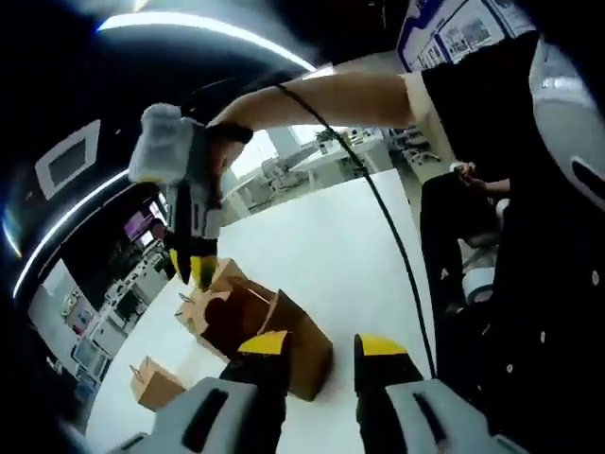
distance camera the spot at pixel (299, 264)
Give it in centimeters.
43.5 centimeters.
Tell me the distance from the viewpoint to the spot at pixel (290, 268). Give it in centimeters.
43.4 centimeters.
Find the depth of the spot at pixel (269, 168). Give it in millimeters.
4127 millimeters.
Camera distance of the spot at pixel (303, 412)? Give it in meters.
0.172 meters.
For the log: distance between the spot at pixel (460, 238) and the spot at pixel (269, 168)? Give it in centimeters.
415.1 centimeters.
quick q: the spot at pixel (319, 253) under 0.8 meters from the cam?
Yes.
